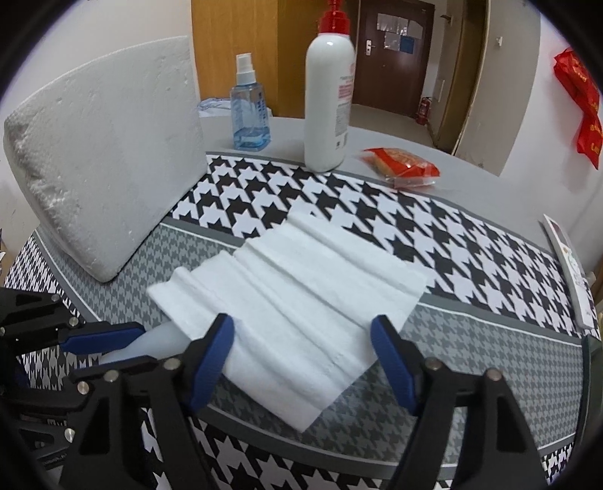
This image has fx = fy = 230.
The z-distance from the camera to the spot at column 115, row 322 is 118 millimeters.
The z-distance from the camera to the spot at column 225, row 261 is 140 millimeters.
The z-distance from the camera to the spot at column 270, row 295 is 128 millimeters.
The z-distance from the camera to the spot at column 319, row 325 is 120 millimeters.
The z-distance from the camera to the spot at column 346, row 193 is 200 millimeters.
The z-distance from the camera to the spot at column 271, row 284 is 135 millimeters.
